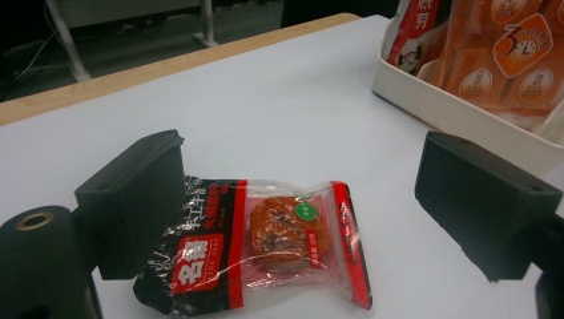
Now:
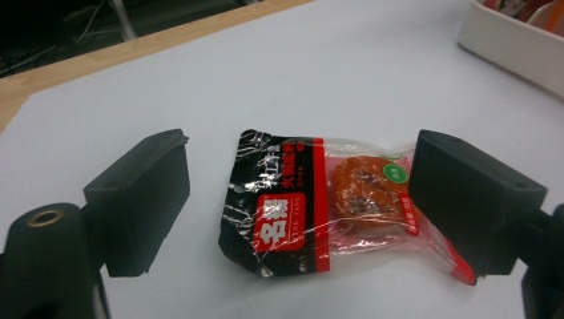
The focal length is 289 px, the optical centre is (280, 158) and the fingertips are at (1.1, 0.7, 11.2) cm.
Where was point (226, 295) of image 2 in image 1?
out of view
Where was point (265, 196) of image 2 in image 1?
[187, 238]
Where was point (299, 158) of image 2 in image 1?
[222, 200]
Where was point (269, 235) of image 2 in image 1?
[186, 277]
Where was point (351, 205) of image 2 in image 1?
[264, 243]
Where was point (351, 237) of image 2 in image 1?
[262, 273]
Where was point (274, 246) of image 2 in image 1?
[190, 287]
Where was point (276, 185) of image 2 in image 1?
[198, 227]
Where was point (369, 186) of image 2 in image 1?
[281, 224]
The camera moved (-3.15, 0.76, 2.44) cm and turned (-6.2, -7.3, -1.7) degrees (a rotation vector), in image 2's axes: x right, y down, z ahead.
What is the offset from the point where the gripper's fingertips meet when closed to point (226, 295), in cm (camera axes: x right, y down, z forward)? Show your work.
In image 1: out of view, so can't triangulate
Depth by eye ~ 16.2 cm
Right of the camera = (x - centre x) * depth / focal length = (226 - 280) * 16.2 / 289 = -3.0 cm
Down from the camera = (y - centre y) * depth / focal length = (295 - 158) * 16.2 / 289 = 7.7 cm
Offset = (right, down, depth) - fingertips = (-3.0, 7.7, 16.2) - (1.1, 0.7, 11.2) = (-4.1, 7.0, 5.0) cm
Between the fingers? no
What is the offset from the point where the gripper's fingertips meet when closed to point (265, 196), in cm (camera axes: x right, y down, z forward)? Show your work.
In image 1: (187, 238)
Lens distortion: small
Without the rotation = (187, 238) rotated by (6.2, 7.3, 1.7) degrees = (226, 201)
Shift in x = 226 - 265 = -39 px
Pixels from centre = 226 - 280 = -54 px
Depth = (focal length * move right - pixels from centre * move ahead) / shift = (289 * (-3.15) - (-54) * 2.44) / (-39) = (-910.35 - (-131.76)) / (-39) = -778.59 / (-39) = 20.0 cm
Right of the camera = (x - centre x) * depth / focal length = (265 - 280) * 20.0 / 289 = -1.0 cm
Down from the camera = (y - centre y) * depth / focal length = (196 - 158) * 20.0 / 289 = 2.6 cm
Offset = (right, down, depth) - fingertips = (-1.0, 2.6, 20.0) - (1.1, 0.7, 11.2) = (-2.1, 1.9, 8.8) cm
Between the fingers? no
